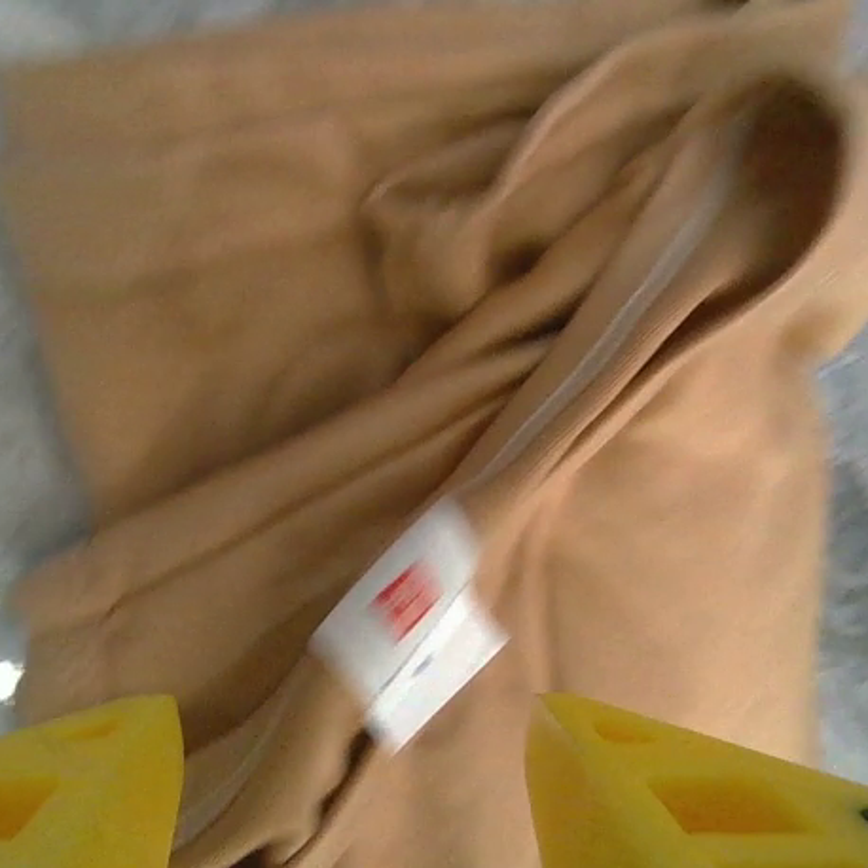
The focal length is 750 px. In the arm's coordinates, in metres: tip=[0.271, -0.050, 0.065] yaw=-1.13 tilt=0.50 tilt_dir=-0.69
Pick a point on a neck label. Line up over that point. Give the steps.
Neck label: at (410, 624)
Spot straight below the gripper: (298, 668)
Offset right in the picture: about 0.017 m
Offset up in the picture: about 0.004 m
Picture right, in the arm's axes = (cos(yaw), sin(yaw)) = (cos(-1.13), sin(-1.13)) = (0.427, -0.904)
Picture up, in the arm's axes = (-sin(yaw), cos(yaw)) = (0.904, 0.427)
Move = offset right * picture right + offset up * picture up = 0.017 * (0.427, -0.904) + 0.004 * (0.904, 0.427) = (0.011, -0.014) m
New position = tip + move = (0.271, -0.050) + (0.011, -0.014) = (0.282, -0.064) m
Length of the move = sqrt(0.011^2 + (-0.014)^2) = 0.018 m
Already lined up (within 0.02 m)? 0.018 < 0.02, so yes
